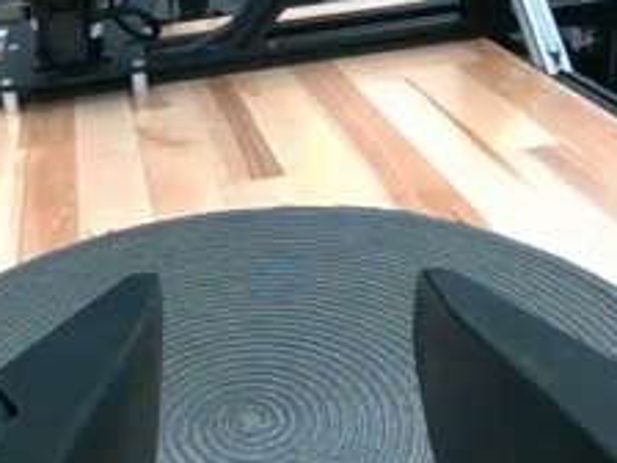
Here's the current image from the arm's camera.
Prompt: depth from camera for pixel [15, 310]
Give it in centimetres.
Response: 43.1 centimetres

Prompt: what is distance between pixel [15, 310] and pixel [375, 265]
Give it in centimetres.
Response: 18.1 centimetres

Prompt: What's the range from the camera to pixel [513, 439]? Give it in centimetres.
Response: 8.3 centimetres

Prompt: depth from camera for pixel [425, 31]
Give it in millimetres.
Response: 791 millimetres

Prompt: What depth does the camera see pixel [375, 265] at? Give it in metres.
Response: 0.459 metres

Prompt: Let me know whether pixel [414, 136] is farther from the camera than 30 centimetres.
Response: yes

